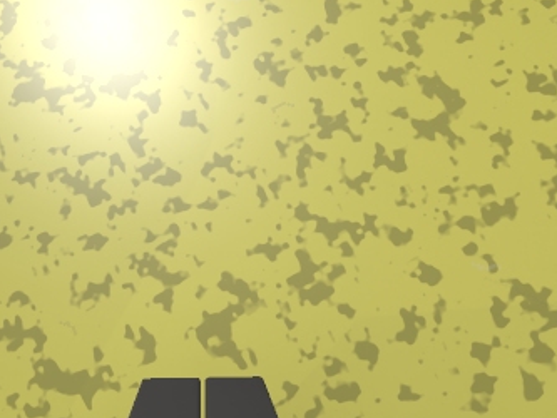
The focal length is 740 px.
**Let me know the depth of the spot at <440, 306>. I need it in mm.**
around 126 mm

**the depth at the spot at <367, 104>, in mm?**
around 134 mm

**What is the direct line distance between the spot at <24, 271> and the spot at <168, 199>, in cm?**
around 3 cm

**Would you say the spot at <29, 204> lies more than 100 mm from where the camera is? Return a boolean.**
true

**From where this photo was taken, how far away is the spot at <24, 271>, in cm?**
around 13 cm

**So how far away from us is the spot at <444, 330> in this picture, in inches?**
around 5 in

